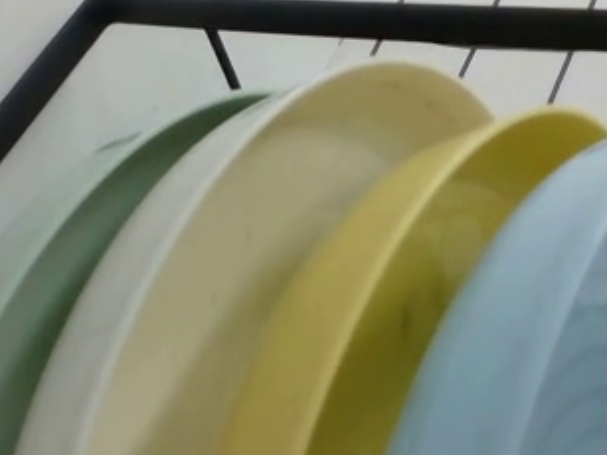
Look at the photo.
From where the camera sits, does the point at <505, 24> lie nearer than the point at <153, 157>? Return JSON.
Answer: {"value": false}
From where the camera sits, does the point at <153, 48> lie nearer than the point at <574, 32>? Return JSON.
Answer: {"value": false}
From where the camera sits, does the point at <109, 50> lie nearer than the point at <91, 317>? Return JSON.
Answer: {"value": false}
